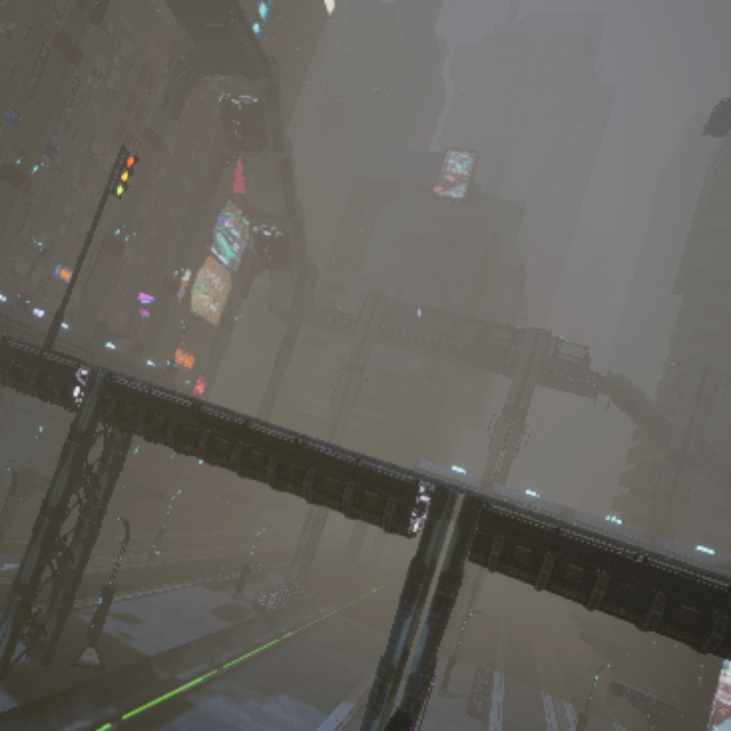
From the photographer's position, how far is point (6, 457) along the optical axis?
35.6 m

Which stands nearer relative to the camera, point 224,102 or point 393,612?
point 224,102

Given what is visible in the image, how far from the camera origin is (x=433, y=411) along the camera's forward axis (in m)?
81.7

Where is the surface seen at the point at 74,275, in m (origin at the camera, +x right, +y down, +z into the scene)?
(-13.68, -4.20, 27.89)

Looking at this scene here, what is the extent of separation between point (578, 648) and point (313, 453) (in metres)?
73.6

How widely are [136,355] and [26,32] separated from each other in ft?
83.1

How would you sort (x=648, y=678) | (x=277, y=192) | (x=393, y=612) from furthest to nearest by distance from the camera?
(x=393, y=612) > (x=277, y=192) > (x=648, y=678)

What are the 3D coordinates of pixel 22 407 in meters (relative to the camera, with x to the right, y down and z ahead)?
(-21.01, 2.55, 35.87)

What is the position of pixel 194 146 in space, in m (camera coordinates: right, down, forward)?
(-17.56, -22.00, 62.06)

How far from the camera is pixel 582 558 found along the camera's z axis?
1835 centimetres

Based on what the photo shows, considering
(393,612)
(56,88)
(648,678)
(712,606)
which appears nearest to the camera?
(712,606)

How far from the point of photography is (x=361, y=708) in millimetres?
36466

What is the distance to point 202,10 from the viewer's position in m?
43.4

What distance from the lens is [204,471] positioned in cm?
6177

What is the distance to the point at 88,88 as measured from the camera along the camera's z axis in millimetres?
48964

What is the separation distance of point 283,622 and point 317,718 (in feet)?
46.9

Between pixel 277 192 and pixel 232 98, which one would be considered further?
pixel 277 192

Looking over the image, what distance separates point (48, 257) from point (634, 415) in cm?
5604

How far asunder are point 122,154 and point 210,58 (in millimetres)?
23016

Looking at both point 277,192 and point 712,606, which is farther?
point 277,192

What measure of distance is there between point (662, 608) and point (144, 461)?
138ft

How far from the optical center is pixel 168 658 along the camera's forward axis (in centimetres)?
3050

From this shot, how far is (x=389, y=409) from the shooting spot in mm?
81142
